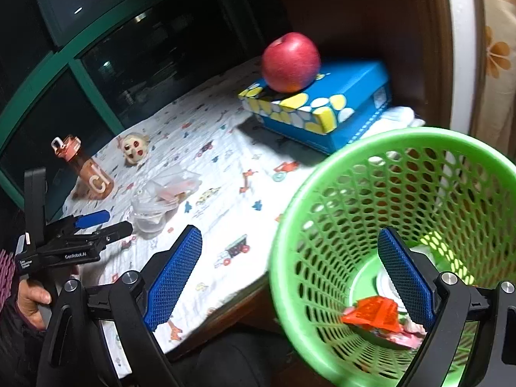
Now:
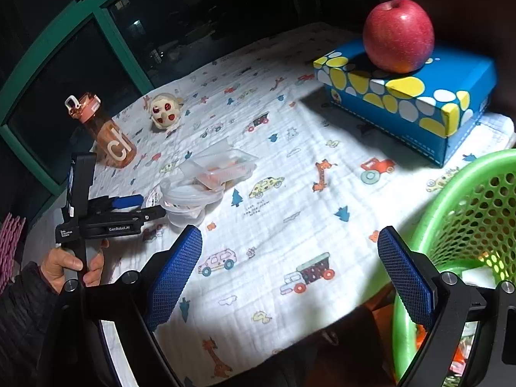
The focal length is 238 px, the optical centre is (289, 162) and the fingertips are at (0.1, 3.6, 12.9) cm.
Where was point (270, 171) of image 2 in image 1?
[211, 184]
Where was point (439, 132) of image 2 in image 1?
[320, 131]
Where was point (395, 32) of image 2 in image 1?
[278, 63]
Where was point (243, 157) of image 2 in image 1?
[193, 176]
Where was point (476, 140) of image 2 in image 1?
[374, 132]
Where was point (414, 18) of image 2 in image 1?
[294, 47]
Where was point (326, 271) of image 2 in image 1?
[244, 247]
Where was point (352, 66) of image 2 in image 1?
[263, 93]
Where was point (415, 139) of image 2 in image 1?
[313, 142]
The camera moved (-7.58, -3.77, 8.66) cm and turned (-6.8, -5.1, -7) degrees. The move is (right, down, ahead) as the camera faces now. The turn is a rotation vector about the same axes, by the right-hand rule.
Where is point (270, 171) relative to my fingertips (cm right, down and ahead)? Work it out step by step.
In image 1: (211, 184)
Lens distortion: too large to triangulate
Depth ≈ 32.8 cm
Right of the camera = (x − centre x) × depth / focal length = (270 − 289) × 32.8 / 238 = -2.6 cm
Down from the camera = (y − centre y) × depth / focal length = (171 − 162) × 32.8 / 238 = 1.2 cm
From the fingertips = (right, down, depth) − fingertips = (-2.6, 1.2, 32.8) − (0.1, 3.6, 12.9) = (-2.7, -2.4, 19.9) cm
Is that point where the fingertips would close? no
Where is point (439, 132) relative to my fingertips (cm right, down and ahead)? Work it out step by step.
In image 1: (320, 131)
Lens distortion: too large to triangulate
Depth ≈ 19.4 cm
Right of the camera ≈ 14.4 cm
Down from the camera ≈ -2.9 cm
From the fingertips = (right, down, depth) − fingertips = (14.4, -2.9, 19.4) − (0.1, 3.6, 12.9) = (14.3, -6.5, 6.5) cm
Is that point where the fingertips would close? no
